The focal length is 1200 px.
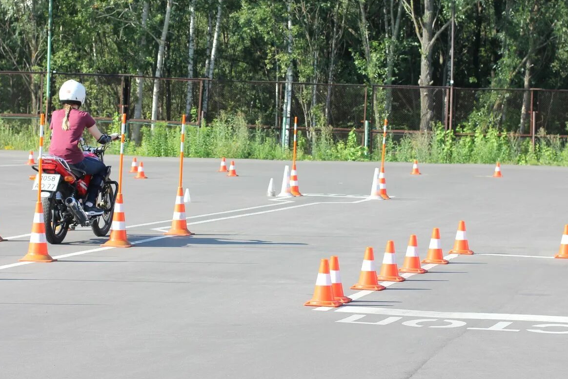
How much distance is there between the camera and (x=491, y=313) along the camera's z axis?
10.7 m

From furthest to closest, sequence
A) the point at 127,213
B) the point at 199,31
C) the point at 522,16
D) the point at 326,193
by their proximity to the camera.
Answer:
1. the point at 199,31
2. the point at 522,16
3. the point at 326,193
4. the point at 127,213

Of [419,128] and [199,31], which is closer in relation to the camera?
[419,128]

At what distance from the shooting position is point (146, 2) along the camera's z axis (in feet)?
174

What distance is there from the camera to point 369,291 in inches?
465

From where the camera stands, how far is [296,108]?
55.0 metres

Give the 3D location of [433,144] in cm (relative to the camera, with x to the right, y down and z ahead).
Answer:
(556, -168, 4457)

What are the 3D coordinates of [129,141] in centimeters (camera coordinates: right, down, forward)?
(-591, -182, 4550)

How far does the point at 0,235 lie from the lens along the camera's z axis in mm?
15989

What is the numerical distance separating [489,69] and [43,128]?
49997 mm

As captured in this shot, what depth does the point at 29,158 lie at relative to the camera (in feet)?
106

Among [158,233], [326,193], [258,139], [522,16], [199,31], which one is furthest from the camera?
[199,31]

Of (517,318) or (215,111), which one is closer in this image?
(517,318)

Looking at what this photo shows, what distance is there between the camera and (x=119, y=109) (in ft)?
167

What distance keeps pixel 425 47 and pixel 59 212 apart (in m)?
38.4

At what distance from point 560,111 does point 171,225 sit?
1413 inches

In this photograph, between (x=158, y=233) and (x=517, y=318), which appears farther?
(x=158, y=233)

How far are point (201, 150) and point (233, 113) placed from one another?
24.8 feet

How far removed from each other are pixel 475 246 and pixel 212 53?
41437mm

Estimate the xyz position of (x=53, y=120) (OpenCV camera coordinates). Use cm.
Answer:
(-298, -89, 1540)

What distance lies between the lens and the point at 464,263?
14478 millimetres

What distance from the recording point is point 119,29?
184 ft

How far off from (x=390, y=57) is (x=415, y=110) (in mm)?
3854
